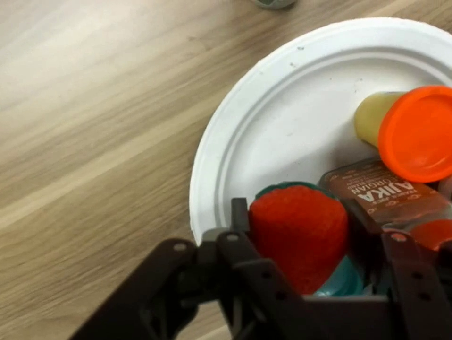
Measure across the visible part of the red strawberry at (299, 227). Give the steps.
Physical size ~ 4.4 cm
Edges: (266, 192), (336, 266)
Size in pixels = sqrt((336 - 266)**2 + (266 - 192)**2) = 102 px
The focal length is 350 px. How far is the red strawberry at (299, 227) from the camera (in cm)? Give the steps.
Distance from the camera = focal length * physical size / size in pixels = 350 * 4.4 / 102 = 15.1 cm
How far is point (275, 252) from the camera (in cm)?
14.6
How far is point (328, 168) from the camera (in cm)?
24.1
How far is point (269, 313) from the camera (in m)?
0.081
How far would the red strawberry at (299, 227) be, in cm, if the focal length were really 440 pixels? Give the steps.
Distance from the camera = focal length * physical size / size in pixels = 440 * 4.4 / 102 = 19.0 cm
